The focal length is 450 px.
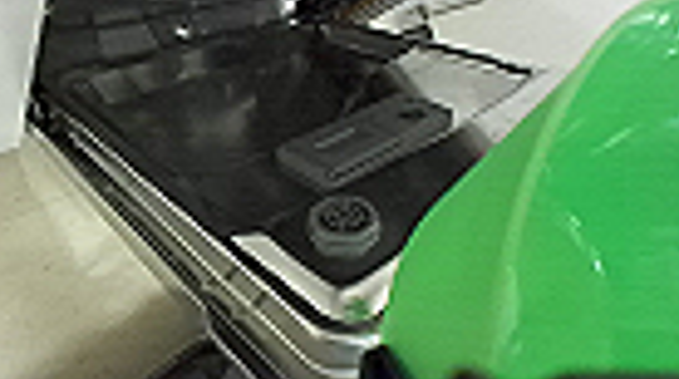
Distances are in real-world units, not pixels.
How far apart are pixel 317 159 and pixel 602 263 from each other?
26.2 cm

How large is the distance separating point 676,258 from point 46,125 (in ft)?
2.21

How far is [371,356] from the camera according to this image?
12.1 centimetres

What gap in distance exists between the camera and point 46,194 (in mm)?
792

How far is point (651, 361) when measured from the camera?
0.557ft

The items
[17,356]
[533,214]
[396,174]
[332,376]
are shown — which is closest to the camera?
[533,214]

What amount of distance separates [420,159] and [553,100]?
0.29 metres

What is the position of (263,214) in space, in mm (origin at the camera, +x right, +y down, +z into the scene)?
(-64, 20, 368)

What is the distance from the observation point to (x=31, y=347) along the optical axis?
2.488 feet

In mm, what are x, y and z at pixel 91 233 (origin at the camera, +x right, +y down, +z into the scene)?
(-472, 84, 830)

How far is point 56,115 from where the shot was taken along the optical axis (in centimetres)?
56.2

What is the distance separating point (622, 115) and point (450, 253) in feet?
0.29

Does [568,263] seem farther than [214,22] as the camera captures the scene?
No

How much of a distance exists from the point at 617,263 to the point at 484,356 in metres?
0.12

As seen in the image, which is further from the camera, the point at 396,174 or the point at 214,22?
the point at 214,22

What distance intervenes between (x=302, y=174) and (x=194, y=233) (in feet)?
0.37

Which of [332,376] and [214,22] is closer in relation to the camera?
[332,376]

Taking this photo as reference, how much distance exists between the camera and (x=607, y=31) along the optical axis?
0.13 metres

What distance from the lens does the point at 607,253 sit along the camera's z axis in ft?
0.60

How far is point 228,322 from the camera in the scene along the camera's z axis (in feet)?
1.07

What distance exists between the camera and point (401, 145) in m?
0.43

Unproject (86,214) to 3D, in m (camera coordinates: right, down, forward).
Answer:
(-0.482, 0.047, 0.829)

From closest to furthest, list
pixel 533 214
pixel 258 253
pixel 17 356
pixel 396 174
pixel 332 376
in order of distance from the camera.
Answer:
pixel 533 214 < pixel 332 376 < pixel 258 253 < pixel 396 174 < pixel 17 356
